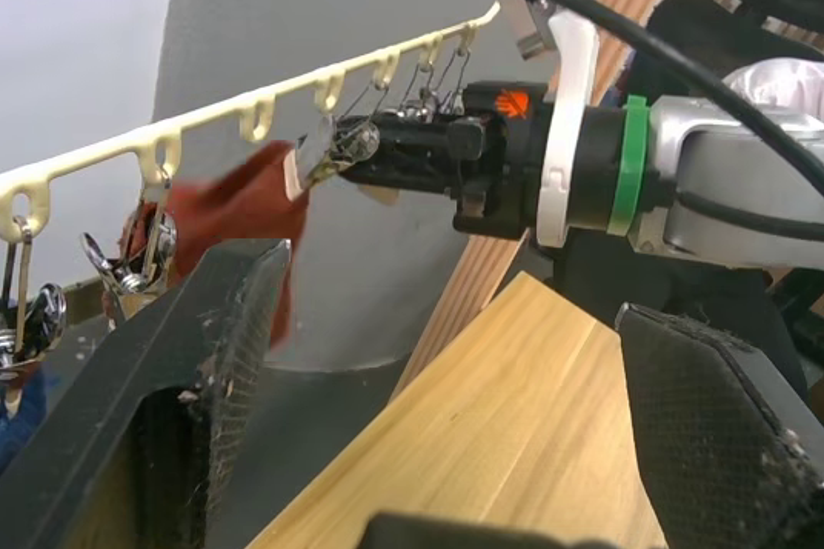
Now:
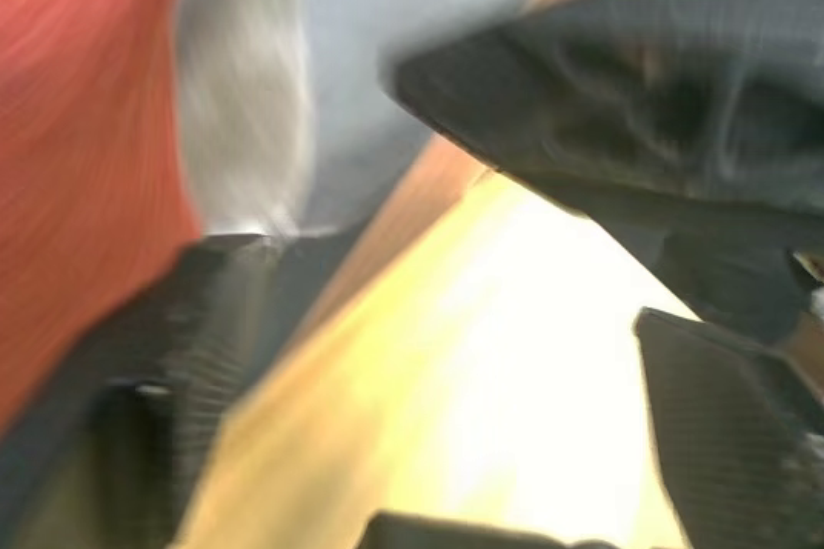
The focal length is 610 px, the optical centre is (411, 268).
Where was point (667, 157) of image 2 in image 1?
moved
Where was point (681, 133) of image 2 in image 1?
moved
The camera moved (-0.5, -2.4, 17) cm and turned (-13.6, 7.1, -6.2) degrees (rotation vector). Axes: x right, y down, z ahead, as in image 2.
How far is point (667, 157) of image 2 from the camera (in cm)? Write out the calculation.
In image 1: it moved, so can't triangulate
Depth by eye ~ 7.2 cm
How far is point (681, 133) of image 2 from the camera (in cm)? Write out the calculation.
In image 1: it moved, so can't triangulate
Depth by eye ~ 6.9 cm
